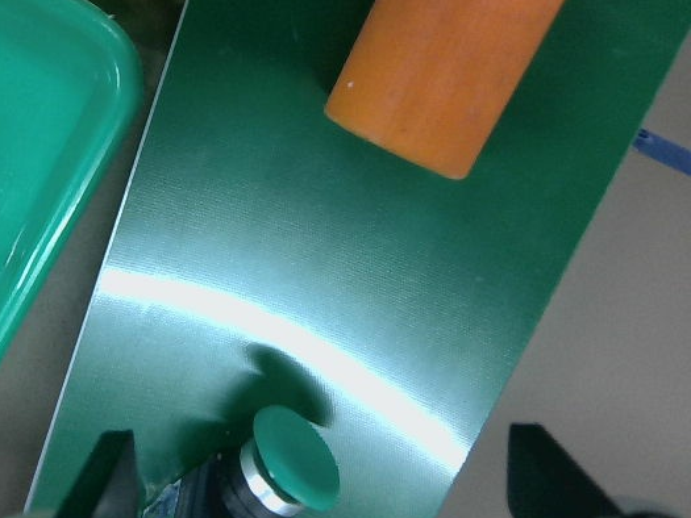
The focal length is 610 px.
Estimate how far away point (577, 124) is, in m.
0.197
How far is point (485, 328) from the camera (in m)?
0.215
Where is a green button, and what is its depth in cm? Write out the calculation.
Pixel: (298, 458)
Edges: (271, 406), (322, 508)
Apparent span = sqrt((322 - 271)**2 + (508 - 406)**2) = 114 px
Physical span ~ 3.6 cm
Distance = focal length * physical span / apparent span = 610 * 3.6 / 114 = 19.3 cm
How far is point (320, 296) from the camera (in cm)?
21.1
